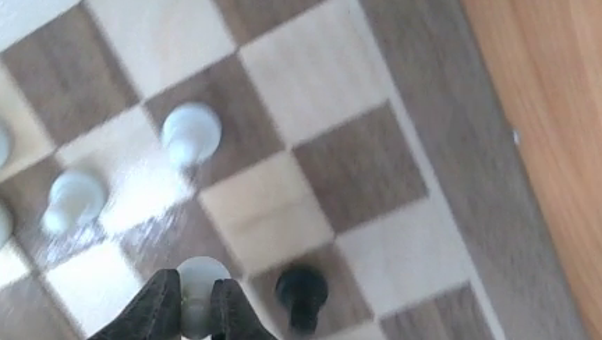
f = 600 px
point <346, 202> depth estimate	17.5 cm
point <50, 78> distance from viewpoint	16.0 cm
point <133, 266> z distance from camera	17.9 cm
point <298, 283> distance from viewpoint	17.5 cm
distance camera to point <296, 252>	17.9 cm
point <325, 137> distance from lens	16.9 cm
depth to point <50, 300>	18.1 cm
